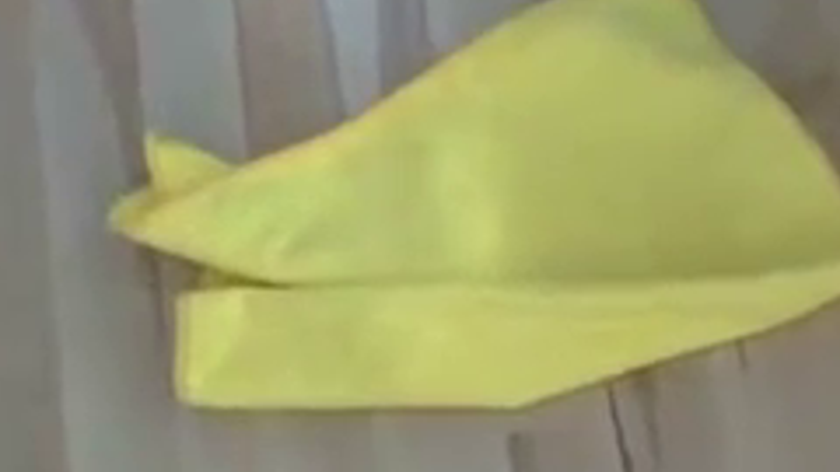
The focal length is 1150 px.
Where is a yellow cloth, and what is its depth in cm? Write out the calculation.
Location: (575, 211)
Edges: (177, 332), (791, 117)
Apparent span = √((791 - 177)² + (332 - 117)²) = 651 px
True span ≈ 26.2 cm
Distance from the camera = focal length × true span / apparent span = 1150 × 26.2 / 651 = 46.3 cm
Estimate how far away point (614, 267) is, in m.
0.458
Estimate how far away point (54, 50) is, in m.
0.505
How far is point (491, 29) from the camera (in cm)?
48.2
